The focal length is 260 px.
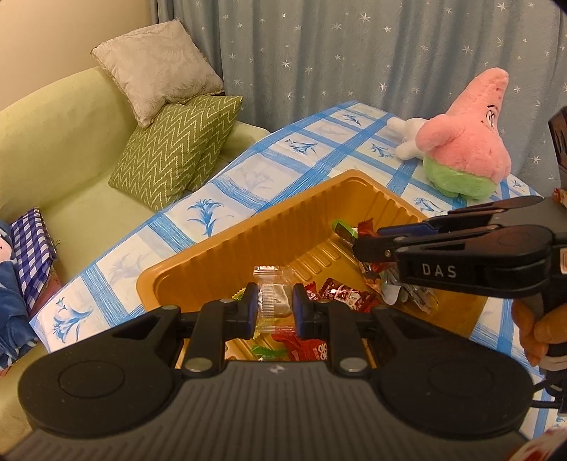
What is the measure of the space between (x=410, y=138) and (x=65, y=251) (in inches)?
39.58

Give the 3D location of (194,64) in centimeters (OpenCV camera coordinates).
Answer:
(-33.9, -65.8, 90.9)

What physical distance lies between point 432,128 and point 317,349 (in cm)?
34.0

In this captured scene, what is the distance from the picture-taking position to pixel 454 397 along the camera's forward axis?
4.0 centimetres

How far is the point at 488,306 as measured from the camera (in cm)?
24.6

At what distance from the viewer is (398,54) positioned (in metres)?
0.57

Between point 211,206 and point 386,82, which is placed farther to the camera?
point 386,82

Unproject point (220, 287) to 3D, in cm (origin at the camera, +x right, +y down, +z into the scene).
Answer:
(-5.3, 5.9, 23.9)

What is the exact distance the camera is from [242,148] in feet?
3.06

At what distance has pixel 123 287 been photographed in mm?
252

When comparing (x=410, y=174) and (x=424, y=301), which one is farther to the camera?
(x=410, y=174)

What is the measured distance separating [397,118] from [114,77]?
96.3 centimetres

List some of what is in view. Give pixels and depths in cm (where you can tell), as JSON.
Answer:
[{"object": "tablecloth", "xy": [220, 202], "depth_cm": 35.6}, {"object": "golden plastic tray", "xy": [248, 230], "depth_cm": 23.6}, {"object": "clear-wrapped snack", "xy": [270, 287]}, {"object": "starred curtain", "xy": [354, 53], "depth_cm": 65.3}, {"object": "green sofa", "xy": [64, 148], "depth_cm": 71.6}]

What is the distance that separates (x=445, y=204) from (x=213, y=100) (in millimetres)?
834

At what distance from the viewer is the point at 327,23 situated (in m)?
0.63

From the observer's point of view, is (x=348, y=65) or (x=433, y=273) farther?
(x=348, y=65)

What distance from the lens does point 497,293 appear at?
0.267ft

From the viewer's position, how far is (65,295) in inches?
9.13
